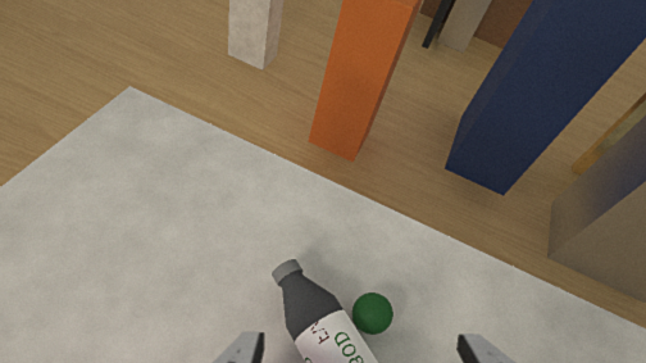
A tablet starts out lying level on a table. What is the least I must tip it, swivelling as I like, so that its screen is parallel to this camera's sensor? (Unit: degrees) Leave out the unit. 41
